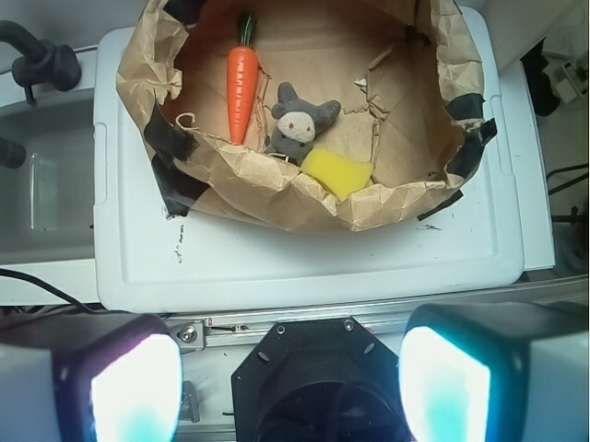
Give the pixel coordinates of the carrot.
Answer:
(241, 84)

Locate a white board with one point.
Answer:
[303, 258]

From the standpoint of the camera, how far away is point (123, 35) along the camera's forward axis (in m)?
0.322

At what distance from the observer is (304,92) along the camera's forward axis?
305 millimetres

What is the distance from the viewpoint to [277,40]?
1.012ft

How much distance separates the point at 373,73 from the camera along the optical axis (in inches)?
11.93

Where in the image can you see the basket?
(277, 198)

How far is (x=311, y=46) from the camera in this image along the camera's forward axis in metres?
0.310

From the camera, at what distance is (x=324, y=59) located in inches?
12.14

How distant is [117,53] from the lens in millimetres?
321
